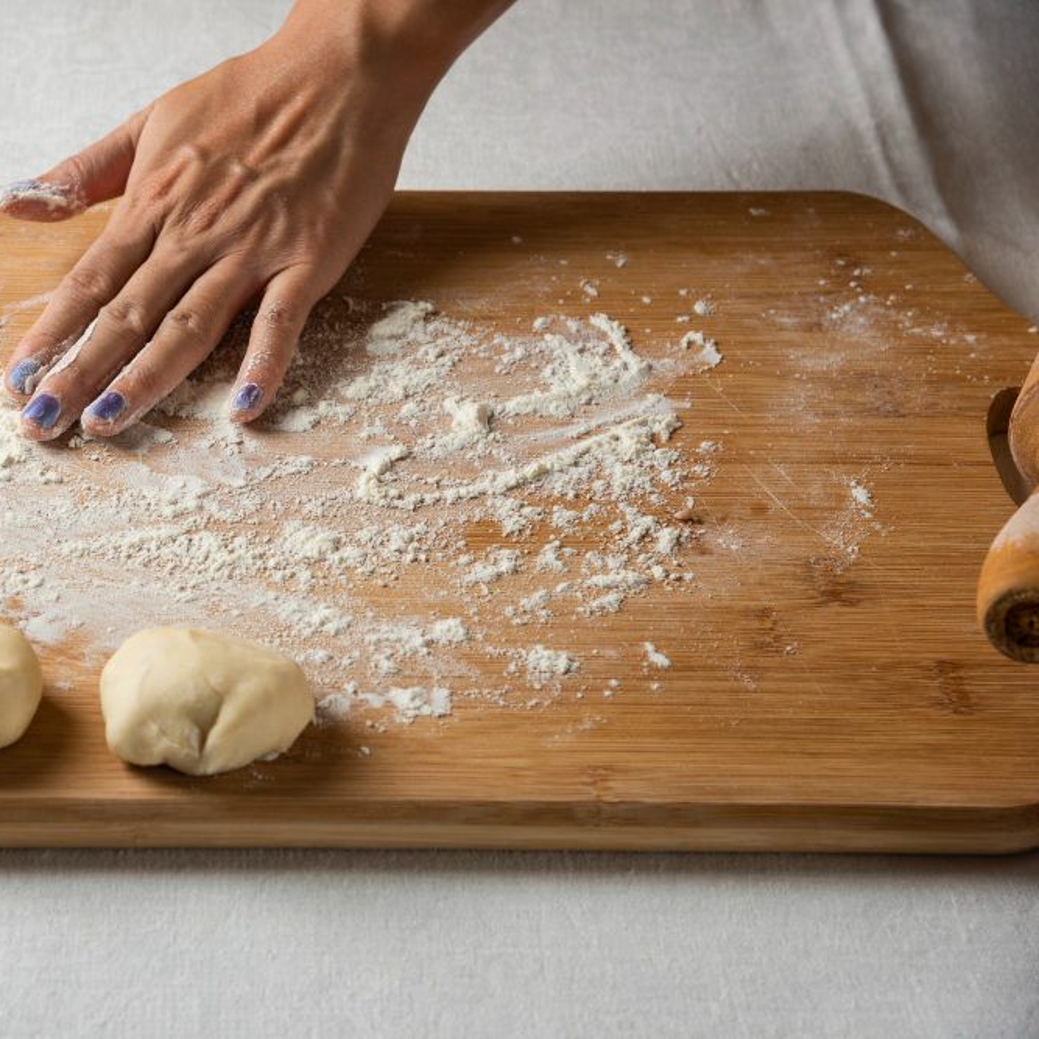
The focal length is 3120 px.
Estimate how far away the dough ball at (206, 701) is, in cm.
88.8
